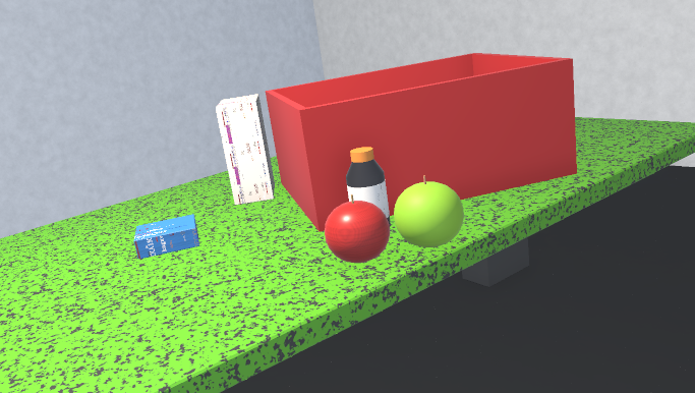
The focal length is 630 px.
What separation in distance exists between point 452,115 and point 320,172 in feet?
0.659

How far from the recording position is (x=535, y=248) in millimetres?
2758

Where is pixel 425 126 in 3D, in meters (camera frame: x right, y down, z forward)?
(0.108, -0.096, 0.875)

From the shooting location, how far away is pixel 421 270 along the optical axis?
2.345 feet

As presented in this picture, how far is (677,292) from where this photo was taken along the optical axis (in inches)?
88.21

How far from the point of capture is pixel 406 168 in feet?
2.896

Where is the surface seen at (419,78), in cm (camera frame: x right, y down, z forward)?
(13.1, -21.4, 116.2)

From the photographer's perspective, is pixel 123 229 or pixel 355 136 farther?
pixel 123 229

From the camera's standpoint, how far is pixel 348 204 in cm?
73.5

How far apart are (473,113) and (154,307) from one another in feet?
1.635

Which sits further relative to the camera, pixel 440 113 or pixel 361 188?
pixel 440 113

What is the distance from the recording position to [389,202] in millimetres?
888

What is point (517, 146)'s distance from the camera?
92.1cm

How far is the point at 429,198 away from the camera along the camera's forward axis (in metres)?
0.726

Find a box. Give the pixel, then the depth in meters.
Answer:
(245, 149), 1.032 meters

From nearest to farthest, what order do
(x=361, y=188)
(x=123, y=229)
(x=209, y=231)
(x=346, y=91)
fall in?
(x=361, y=188) < (x=209, y=231) < (x=123, y=229) < (x=346, y=91)

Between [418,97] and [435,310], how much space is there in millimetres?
1604

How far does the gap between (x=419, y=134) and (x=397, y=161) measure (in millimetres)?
47
